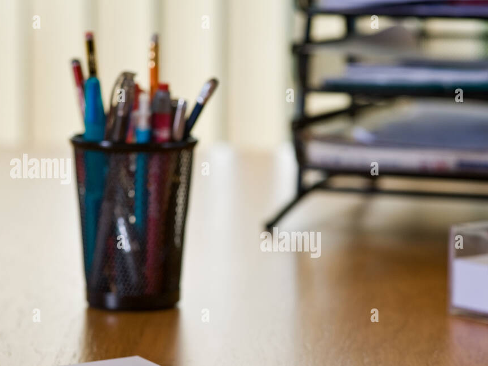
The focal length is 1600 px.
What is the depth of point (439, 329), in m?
0.99
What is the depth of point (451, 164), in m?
1.23
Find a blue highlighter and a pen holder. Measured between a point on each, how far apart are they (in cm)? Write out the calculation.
Blue highlighter: at (93, 164), depth: about 100.5 cm
Pen holder: at (133, 220), depth: about 100.5 cm
Difference in the image plane: about 4.3 cm
Depth difference = 100.5 - 100.5 = 0.0 cm
Distance = sqrt(difference in the image plane^2 + depth difference^2) = sqrt(4.3^2 + 0.0^2) = 4.3 cm
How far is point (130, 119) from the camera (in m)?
1.01
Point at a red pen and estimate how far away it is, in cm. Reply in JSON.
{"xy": [159, 190], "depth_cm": 100.6}
